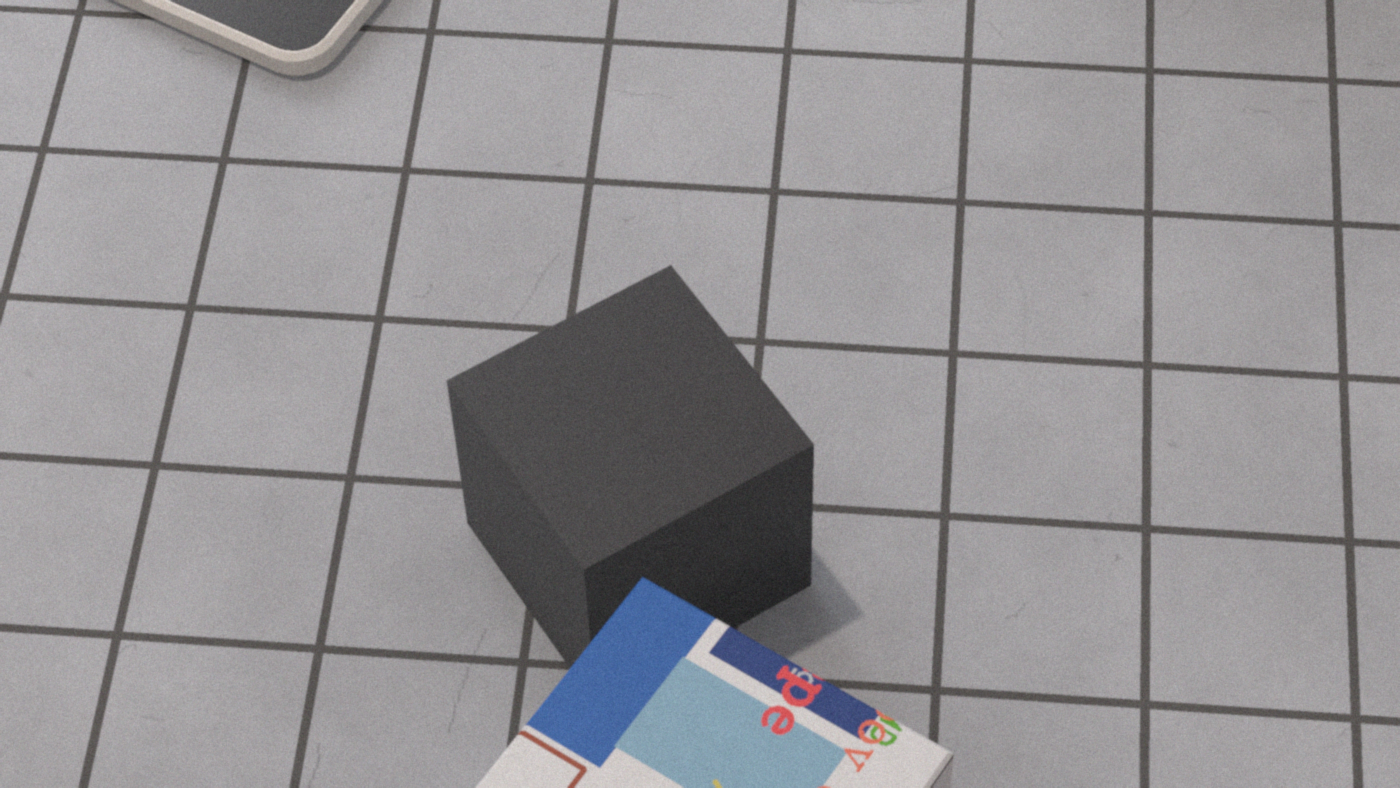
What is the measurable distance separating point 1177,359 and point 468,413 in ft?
0.548

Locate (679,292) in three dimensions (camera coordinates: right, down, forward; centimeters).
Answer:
(-0.4, -2.1, 64.1)

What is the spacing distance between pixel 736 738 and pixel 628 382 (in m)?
0.093

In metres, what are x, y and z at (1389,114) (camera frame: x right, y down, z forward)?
(0.161, -0.065, 0.734)

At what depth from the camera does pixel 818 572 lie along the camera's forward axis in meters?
0.665

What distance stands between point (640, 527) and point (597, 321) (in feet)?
0.166

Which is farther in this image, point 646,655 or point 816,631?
point 816,631

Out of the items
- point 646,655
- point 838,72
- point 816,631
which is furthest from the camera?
point 838,72

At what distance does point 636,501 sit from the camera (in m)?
0.612

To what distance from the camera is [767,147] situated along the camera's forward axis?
0.732m

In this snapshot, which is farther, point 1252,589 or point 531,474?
point 1252,589

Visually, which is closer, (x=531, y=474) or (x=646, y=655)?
(x=646, y=655)

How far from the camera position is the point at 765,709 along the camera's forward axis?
0.568m

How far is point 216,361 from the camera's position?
0.699 metres

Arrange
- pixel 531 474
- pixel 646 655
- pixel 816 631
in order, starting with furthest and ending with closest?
pixel 816 631 → pixel 531 474 → pixel 646 655

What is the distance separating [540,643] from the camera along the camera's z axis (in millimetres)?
656

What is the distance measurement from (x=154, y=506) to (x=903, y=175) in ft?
0.615

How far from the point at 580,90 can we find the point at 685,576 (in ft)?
0.523

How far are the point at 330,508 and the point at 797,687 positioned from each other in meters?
0.147

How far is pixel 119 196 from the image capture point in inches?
28.62

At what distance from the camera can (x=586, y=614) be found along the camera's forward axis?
61.8 centimetres

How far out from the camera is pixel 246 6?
749mm

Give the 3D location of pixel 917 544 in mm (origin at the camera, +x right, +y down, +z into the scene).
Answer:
(46, 32, 668)
